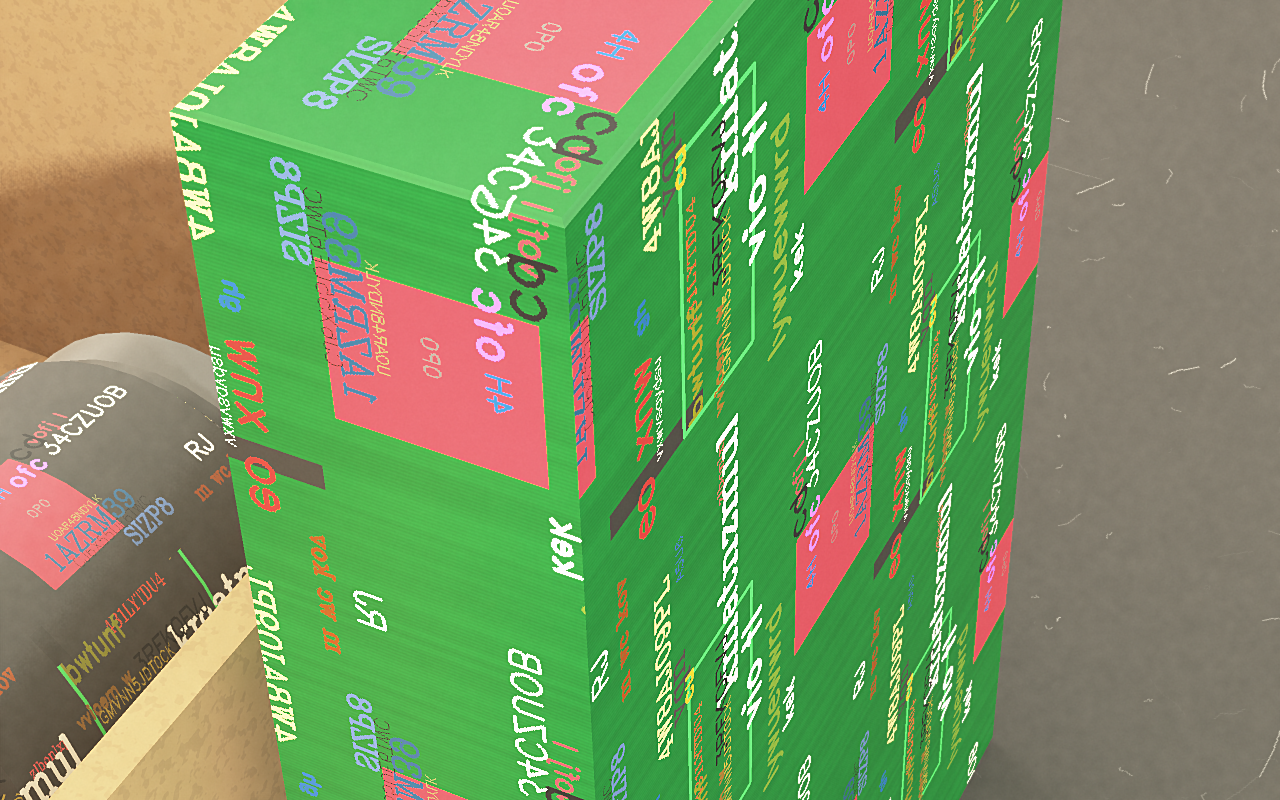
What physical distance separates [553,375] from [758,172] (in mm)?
53

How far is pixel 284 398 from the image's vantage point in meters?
0.351

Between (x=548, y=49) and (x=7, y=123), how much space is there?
0.359 metres

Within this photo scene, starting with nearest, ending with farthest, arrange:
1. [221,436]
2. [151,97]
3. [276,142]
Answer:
[276,142], [221,436], [151,97]

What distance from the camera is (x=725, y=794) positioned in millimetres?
431

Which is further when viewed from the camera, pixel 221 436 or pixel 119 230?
pixel 119 230

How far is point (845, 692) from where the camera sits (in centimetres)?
48.1

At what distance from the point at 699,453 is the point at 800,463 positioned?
47 mm

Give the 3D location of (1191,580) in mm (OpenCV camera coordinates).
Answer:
(132, 43, 647)

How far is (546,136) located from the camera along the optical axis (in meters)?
0.320

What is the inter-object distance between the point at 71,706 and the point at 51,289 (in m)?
0.259

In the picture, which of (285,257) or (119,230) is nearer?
(285,257)

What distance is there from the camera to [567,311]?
316 millimetres

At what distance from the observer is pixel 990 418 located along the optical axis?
521 mm

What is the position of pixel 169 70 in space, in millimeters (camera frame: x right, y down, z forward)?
(-108, -76, 621)

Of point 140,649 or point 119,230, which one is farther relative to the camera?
point 119,230

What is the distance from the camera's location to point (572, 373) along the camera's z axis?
12.69 inches

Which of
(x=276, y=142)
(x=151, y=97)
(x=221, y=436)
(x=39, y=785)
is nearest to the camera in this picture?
(x=276, y=142)

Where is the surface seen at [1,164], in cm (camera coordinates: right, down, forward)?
(-15.9, -5.9, 67.3)

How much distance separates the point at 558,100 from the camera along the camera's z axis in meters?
0.325

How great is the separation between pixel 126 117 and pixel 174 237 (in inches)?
1.35

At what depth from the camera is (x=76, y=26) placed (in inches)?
24.68
